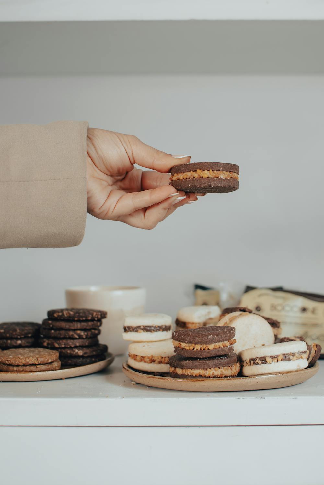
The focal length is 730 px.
camera depth of the white sandwich cookie at (x=274, y=358): 0.685 m.
camera depth of the cookie held in hand at (x=205, y=177): 0.667 m.
camera depth of the beige ceramic plate at (x=224, y=381): 0.666 m.
camera depth of the chocolate sandwich cookie at (x=204, y=366): 0.675 m.
camera depth of the point at (x=307, y=304): 0.875 m.
